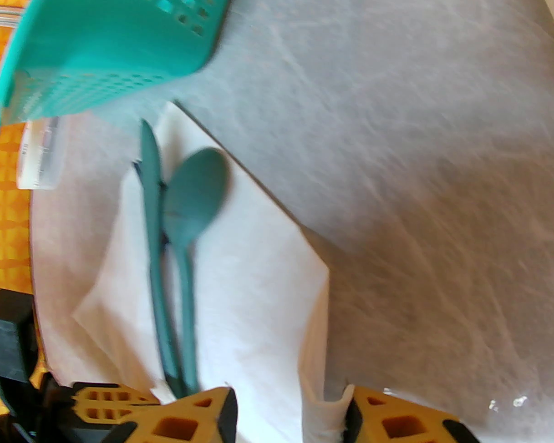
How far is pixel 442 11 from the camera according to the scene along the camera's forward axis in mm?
81

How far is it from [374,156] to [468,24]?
0.069m

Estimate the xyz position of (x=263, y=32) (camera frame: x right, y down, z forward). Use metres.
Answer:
(-0.007, -0.092, 0.126)

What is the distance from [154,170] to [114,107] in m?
0.107

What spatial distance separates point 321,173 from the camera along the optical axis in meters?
0.110

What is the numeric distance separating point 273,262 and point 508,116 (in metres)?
0.104

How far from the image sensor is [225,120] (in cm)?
13.6

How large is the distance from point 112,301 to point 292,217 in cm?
16.4

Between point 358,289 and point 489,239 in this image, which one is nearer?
point 489,239

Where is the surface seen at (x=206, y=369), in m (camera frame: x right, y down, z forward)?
(-0.036, 0.075, 0.141)

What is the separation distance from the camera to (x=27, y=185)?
0.341 metres

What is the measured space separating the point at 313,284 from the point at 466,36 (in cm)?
11.2

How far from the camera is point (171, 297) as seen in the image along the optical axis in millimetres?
154

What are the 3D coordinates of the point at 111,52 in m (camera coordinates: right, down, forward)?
(-0.066, -0.068, 0.092)

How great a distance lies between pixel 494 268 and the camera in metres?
0.077

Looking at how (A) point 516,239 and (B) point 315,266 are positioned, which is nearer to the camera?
(A) point 516,239

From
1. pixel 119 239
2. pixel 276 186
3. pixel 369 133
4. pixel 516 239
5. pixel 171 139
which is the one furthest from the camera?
pixel 119 239

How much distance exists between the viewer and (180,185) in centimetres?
13.1

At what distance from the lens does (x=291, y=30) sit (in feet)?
0.385

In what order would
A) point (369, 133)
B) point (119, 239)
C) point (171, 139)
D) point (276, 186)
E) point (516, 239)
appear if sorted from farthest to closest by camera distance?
point (119, 239) → point (171, 139) → point (276, 186) → point (369, 133) → point (516, 239)

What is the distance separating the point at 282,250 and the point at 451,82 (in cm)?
9.0

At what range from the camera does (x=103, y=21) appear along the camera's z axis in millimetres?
76

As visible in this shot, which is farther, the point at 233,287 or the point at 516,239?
the point at 233,287
